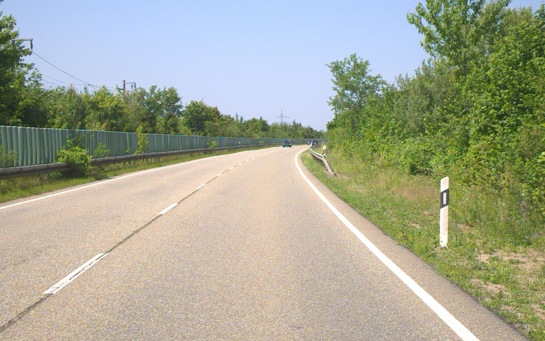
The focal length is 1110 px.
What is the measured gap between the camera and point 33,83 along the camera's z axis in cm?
4823

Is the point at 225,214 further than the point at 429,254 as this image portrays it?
Yes

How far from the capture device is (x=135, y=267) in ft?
42.9

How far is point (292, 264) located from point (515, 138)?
41.3ft

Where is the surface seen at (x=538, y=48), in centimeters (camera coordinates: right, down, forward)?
(610, -278, 2533)

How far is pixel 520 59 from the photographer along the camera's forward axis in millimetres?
25423

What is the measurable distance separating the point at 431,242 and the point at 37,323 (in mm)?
9285

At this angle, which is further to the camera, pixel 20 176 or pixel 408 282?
pixel 20 176

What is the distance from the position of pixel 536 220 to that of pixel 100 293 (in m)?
9.21

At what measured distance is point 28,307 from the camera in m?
9.97

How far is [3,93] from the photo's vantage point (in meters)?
41.7

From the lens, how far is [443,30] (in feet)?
106

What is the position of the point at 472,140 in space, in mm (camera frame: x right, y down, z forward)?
(5699, -858, 31509)

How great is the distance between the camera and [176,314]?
973 cm

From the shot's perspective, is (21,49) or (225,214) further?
(21,49)

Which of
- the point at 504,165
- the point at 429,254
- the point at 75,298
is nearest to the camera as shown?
the point at 75,298

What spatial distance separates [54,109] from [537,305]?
40875mm

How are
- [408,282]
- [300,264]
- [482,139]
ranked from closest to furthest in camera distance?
[408,282] → [300,264] → [482,139]

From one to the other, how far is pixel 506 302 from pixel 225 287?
9.43ft

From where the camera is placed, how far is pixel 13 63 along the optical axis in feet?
137

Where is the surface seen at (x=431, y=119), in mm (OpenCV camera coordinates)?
(5749, -1821, 39903)

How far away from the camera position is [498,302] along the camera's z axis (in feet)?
36.3

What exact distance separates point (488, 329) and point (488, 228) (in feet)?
40.4
